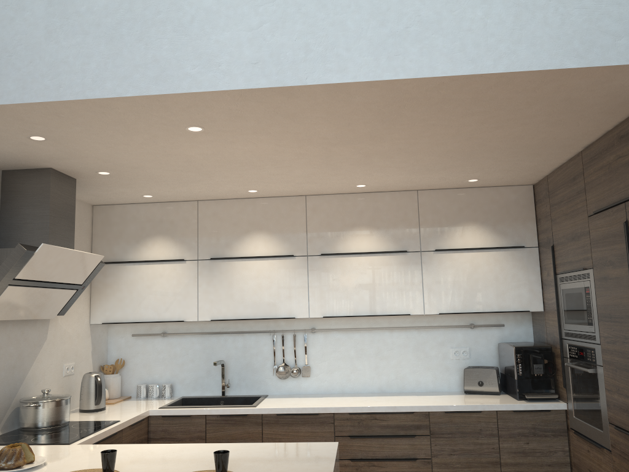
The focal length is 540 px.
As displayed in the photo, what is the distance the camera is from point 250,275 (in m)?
4.19

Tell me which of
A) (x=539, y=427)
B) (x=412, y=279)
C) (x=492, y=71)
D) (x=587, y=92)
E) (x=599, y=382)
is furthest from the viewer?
(x=412, y=279)

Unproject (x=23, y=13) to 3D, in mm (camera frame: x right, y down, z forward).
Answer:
(-1242, -946, 2321)

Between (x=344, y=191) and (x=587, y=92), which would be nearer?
(x=587, y=92)

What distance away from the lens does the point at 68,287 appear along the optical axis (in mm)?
3535

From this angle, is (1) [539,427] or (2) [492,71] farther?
(1) [539,427]

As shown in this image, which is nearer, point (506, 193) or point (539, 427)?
point (539, 427)

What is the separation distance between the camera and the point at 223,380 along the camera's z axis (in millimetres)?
4316

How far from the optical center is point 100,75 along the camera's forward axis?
7.39ft

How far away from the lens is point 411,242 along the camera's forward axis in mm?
4122

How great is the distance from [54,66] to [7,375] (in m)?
1.97

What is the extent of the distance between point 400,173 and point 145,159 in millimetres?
1632

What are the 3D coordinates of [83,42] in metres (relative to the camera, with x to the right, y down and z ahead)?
(-0.97, -0.81, 2.28)

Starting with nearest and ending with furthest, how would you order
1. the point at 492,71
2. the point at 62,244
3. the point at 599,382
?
the point at 492,71 < the point at 599,382 < the point at 62,244

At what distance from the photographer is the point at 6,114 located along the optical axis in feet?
7.84

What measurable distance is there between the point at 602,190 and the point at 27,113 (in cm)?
289

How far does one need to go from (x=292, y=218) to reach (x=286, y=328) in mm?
914

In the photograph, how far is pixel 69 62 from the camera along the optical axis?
2273 mm

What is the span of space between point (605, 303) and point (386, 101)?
1.71m

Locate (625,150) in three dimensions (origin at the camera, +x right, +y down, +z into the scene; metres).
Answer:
(1.53, -0.42, 2.69)

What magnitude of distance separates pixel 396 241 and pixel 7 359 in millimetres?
2703

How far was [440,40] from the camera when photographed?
215 cm

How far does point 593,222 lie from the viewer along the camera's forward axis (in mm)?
3085
